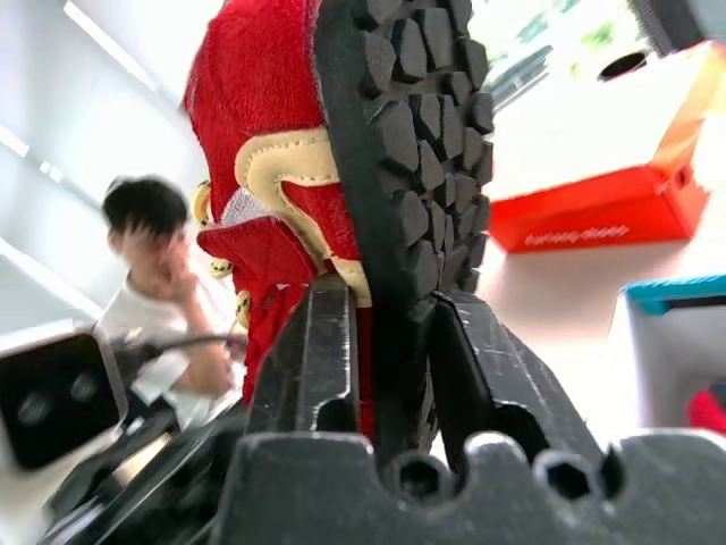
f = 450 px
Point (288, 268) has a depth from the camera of 109 millimeters.
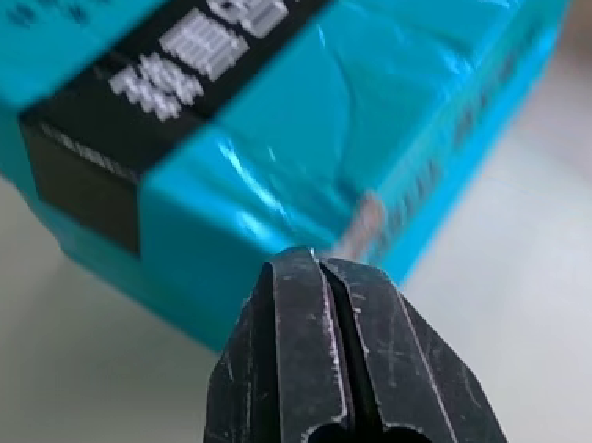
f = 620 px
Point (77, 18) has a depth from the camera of 136 millimeters.
